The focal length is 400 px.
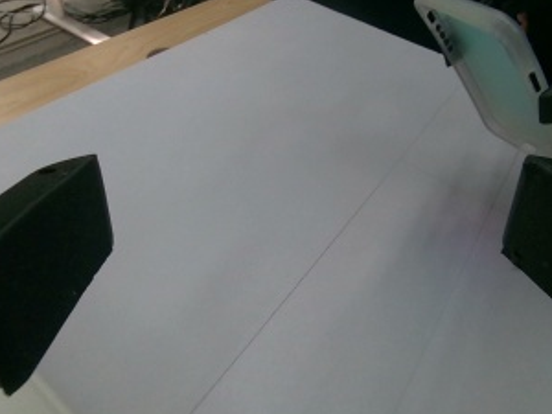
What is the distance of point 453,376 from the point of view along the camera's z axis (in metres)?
0.25

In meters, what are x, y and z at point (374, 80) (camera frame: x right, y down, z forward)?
(0.118, -0.153, 0.476)

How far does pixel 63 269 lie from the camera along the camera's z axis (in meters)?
0.07

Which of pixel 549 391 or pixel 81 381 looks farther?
pixel 549 391

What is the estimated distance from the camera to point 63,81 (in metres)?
0.45

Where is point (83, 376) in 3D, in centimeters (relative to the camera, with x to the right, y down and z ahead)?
(-10.9, 9.6, 22.8)

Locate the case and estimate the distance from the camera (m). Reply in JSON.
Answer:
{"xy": [494, 69], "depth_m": 0.226}

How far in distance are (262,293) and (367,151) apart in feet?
0.61

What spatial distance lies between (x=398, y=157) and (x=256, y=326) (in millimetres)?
222

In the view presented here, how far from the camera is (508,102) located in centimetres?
24.7

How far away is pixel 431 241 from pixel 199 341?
195 mm

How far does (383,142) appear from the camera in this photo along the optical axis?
39.8cm

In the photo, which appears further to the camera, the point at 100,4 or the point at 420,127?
the point at 100,4

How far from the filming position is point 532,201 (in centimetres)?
8.1

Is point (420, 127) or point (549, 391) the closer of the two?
point (549, 391)

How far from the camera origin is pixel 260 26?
21.24 inches

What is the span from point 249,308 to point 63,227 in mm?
204

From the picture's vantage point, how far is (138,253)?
0.29 meters
